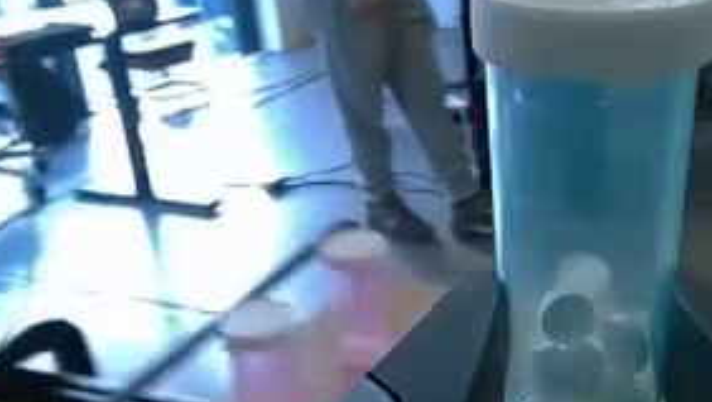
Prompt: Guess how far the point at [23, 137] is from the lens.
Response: 151.4 in

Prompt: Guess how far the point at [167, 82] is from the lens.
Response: 192.4 in

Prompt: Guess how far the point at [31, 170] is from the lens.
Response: 152.5 in

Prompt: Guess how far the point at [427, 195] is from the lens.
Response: 123.6 in

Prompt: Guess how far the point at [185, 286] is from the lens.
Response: 112.2 in

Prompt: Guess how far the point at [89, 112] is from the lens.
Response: 159.5 in

